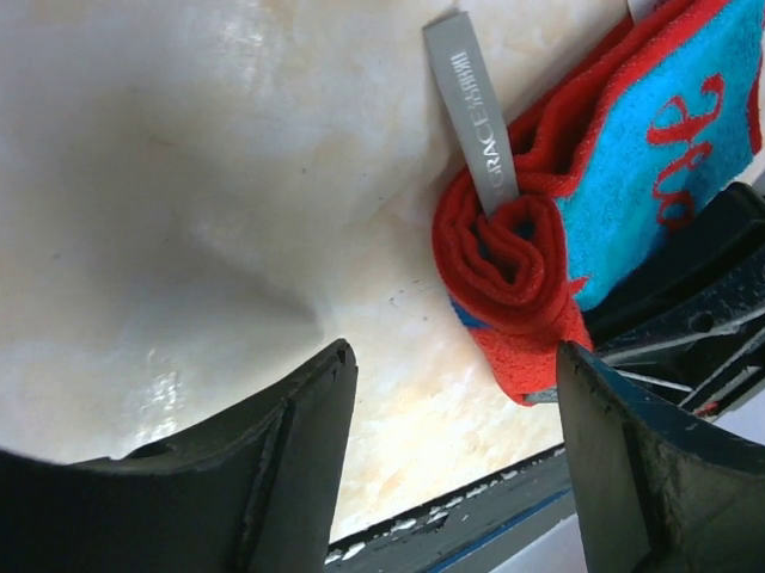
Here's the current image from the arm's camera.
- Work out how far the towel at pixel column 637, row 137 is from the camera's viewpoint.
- 0.183m
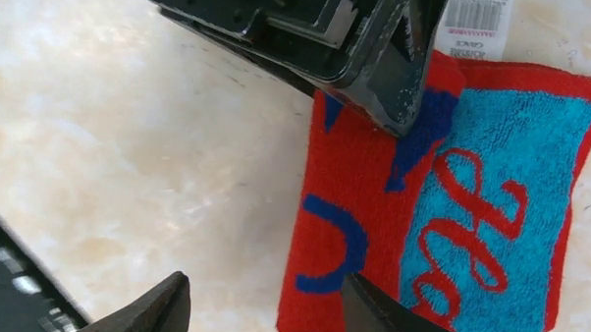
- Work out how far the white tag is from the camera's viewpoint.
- 0.191m
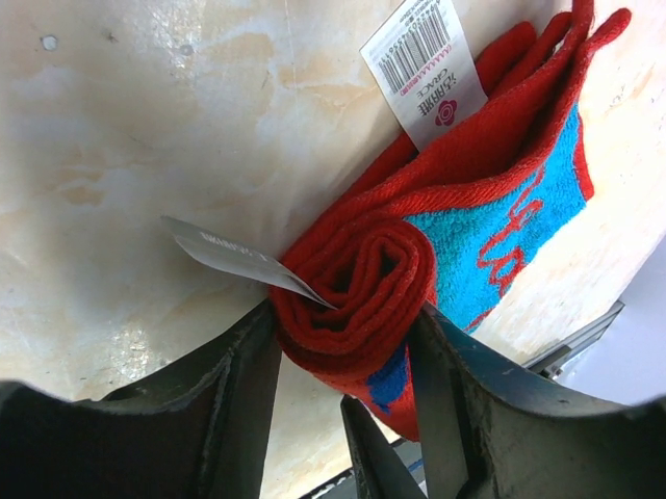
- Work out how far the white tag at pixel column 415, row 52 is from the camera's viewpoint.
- 0.127m
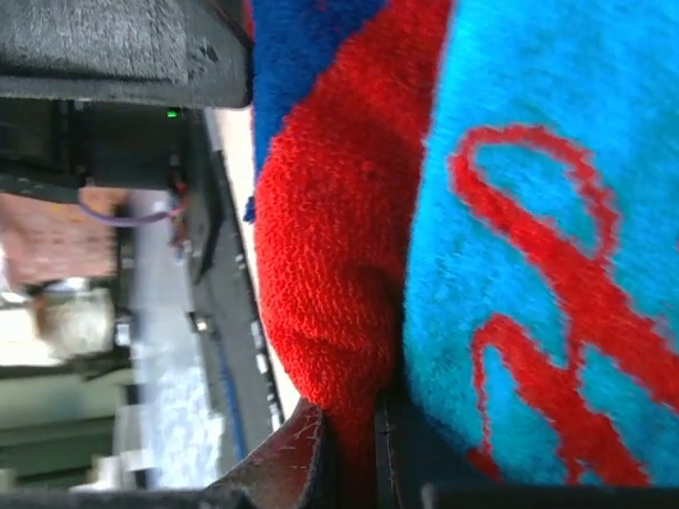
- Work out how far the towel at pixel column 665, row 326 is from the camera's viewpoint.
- 0.077m
